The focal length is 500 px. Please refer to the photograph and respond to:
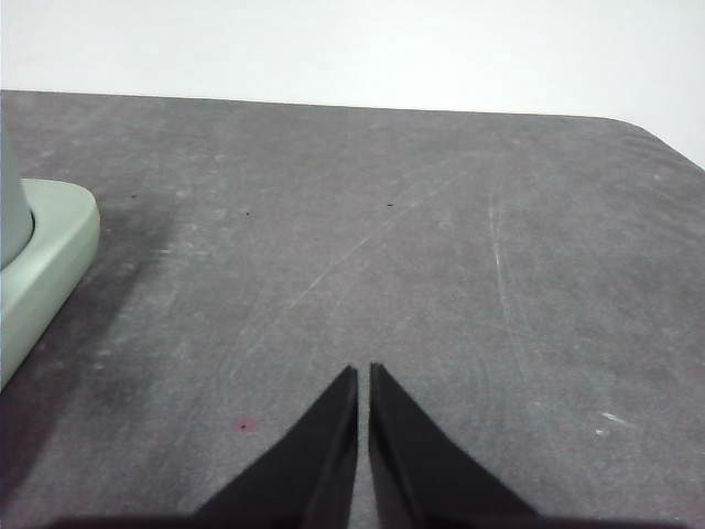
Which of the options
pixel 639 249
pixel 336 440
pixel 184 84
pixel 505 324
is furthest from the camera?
pixel 184 84

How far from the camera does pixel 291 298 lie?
333 millimetres

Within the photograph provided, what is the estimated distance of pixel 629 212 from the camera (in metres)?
0.479

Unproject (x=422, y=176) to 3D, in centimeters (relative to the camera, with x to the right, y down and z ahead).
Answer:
(6.4, -9.0, 51.7)

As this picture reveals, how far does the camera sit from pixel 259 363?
282 millimetres

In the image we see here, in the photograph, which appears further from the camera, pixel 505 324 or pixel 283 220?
pixel 283 220

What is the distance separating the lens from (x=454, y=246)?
403mm

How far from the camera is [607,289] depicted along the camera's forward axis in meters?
0.368

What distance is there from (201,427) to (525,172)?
43.5 centimetres

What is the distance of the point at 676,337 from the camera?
12.85 inches

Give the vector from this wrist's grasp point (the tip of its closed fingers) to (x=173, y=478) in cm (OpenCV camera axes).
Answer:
(-8.4, 6.6, 9.8)

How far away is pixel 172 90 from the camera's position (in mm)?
678

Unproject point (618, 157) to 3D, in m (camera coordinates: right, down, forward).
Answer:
(0.311, -0.128, 0.603)

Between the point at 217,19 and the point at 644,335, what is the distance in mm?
598

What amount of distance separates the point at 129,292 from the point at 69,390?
8.3cm

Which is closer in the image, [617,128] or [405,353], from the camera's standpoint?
[405,353]

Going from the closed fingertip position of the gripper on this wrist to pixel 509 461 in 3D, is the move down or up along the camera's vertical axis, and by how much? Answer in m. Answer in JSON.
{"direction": "down", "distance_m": 0.066}

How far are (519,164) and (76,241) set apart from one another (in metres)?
0.451

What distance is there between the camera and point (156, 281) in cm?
33.8

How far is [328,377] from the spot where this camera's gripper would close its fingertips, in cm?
15.8

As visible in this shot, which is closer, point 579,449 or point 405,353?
point 579,449

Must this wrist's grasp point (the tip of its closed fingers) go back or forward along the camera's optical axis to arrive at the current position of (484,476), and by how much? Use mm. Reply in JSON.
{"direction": "back", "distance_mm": 48}

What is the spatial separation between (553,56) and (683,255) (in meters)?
0.369

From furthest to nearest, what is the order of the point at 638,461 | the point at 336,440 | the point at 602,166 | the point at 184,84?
the point at 184,84, the point at 602,166, the point at 638,461, the point at 336,440

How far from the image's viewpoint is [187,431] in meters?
0.242

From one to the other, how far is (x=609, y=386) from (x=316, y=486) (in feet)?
0.865

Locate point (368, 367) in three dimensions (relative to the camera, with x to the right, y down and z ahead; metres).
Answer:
(0.004, 0.060, 0.285)
